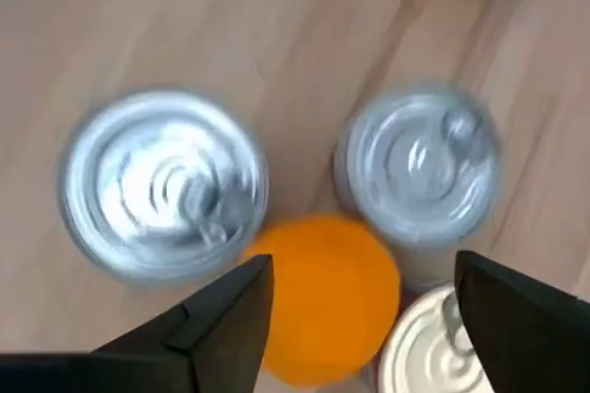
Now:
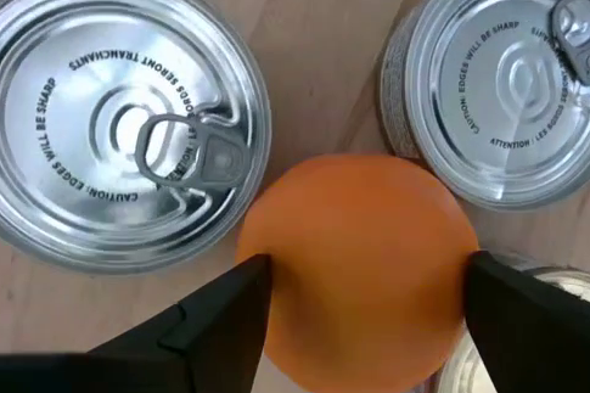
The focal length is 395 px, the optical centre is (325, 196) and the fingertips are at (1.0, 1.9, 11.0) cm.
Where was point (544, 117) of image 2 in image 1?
[445, 185]
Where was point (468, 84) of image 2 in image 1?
[391, 163]
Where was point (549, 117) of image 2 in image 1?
[449, 185]
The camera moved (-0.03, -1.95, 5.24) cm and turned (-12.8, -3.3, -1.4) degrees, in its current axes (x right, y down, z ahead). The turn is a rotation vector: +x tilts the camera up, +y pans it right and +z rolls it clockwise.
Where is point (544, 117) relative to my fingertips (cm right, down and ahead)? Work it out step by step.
Match in image 1: (445, 185)
Lens distortion: small
With the camera's turn undone = (445, 185) rotated by (12.8, 3.3, 1.4) degrees = (476, 97)
Shift in x = 476 - 544 = -68 px
Pixels from centre = 476 - 325 = 151 px
Depth = (focal length * move right - pixels from centre * move ahead) / shift = (395 * (-0.03) - 151 * 5.24) / (-68) = (-11.85 - 791.24) / (-68) = -803.09 / (-68) = 11.8 cm
Right of the camera = (x - centre x) * depth / focal length = (544 - 325) * 11.8 / 395 = 6.5 cm
Down from the camera = (y - centre y) * depth / focal length = (117 - 196) * 11.8 / 395 = -2.4 cm
From the fingertips = (right, down, depth) - fingertips = (6.5, -2.4, 11.8) - (1.0, 1.9, 11.0) = (5.5, -4.3, 0.8) cm
Between the fingers? no
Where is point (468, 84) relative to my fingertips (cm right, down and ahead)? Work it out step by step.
Match in image 1: (391, 163)
Lens distortion: small
With the camera's turn undone = (391, 163) rotated by (12.8, 3.3, 1.4) degrees = (420, 72)
Shift in x = 420 - 468 = -48 px
Pixels from centre = 420 - 325 = 95 px
Depth = (focal length * move right - pixels from centre * move ahead) / shift = (395 * (-0.03) - 95 * 5.24) / (-48) = (-11.85 - 497.8) / (-48) = -509.65 / (-48) = 10.6 cm
Right of the camera = (x - centre x) * depth / focal length = (468 - 325) * 10.6 / 395 = 3.8 cm
Down from the camera = (y - centre y) * depth / focal length = (84 - 196) * 10.6 / 395 = -3.0 cm
From the fingertips = (right, down, depth) - fingertips = (3.8, -3.0, 10.6) - (1.0, 1.9, 11.0) = (2.8, -4.9, -0.4) cm
Between the fingers? no
